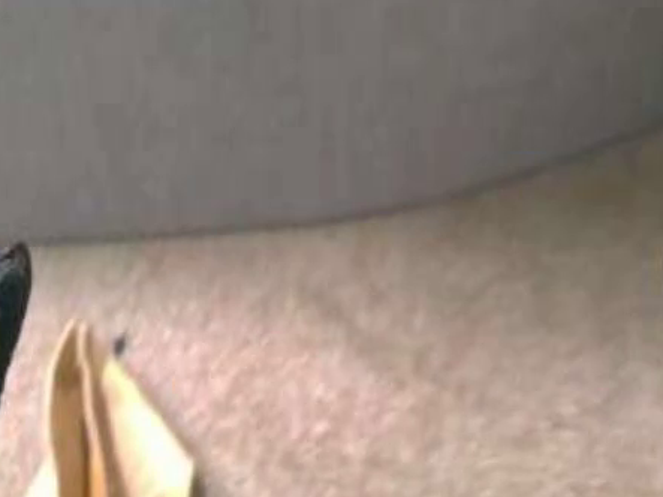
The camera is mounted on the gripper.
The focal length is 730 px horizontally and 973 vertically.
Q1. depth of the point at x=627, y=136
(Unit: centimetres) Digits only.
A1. 56.6

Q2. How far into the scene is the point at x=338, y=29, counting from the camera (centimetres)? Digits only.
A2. 40.6

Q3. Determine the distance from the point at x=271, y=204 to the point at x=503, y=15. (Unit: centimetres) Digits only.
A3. 16.8

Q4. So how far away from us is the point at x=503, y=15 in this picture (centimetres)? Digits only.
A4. 43.5

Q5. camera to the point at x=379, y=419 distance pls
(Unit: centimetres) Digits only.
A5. 45.0

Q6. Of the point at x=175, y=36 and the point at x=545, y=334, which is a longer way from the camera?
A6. point at x=545, y=334

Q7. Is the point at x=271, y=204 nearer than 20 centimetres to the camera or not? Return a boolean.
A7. false

